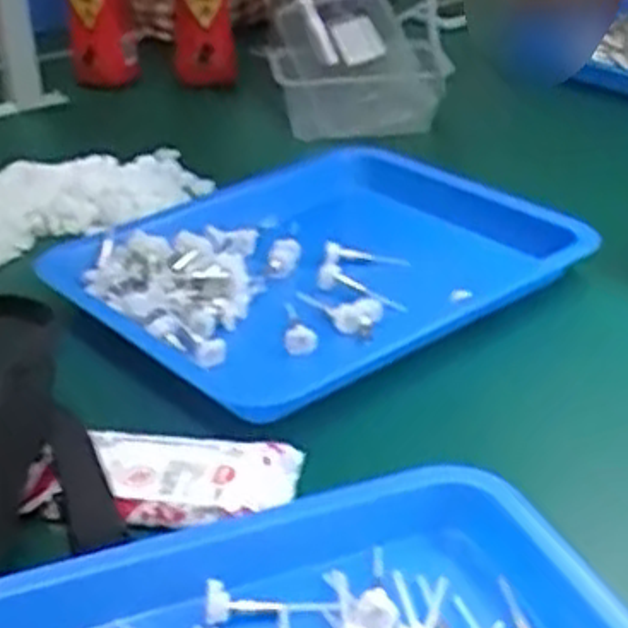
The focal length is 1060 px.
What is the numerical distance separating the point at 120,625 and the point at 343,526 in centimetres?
11.5

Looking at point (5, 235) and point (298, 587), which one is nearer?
point (298, 587)

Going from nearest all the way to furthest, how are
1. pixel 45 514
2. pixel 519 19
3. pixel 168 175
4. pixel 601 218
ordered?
pixel 45 514
pixel 168 175
pixel 601 218
pixel 519 19

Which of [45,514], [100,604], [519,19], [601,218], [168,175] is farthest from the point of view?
[519,19]

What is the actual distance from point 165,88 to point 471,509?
32.16 inches

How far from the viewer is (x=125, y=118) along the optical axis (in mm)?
1170

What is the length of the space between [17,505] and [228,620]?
13.3 centimetres

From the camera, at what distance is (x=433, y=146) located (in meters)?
1.080

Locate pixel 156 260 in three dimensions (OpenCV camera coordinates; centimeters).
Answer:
(-11.1, -3.7, 75.1)

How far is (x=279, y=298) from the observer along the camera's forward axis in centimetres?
74.0

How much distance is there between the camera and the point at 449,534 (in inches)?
20.23

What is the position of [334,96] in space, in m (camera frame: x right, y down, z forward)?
(0.020, -0.216, 1.076)

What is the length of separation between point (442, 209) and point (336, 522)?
1.634 ft

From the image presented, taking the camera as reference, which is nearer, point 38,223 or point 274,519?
point 274,519

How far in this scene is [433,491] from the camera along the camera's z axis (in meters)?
0.517

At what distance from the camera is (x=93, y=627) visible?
47.1cm

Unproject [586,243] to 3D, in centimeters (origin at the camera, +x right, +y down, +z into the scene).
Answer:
(19.3, -4.9, 76.4)

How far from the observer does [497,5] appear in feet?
5.448

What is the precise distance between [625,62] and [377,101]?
301mm

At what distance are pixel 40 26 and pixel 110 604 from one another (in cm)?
119.4

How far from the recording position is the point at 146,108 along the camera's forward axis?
3.873 feet

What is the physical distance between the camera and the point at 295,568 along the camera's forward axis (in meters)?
0.504

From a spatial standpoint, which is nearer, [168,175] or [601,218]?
[168,175]
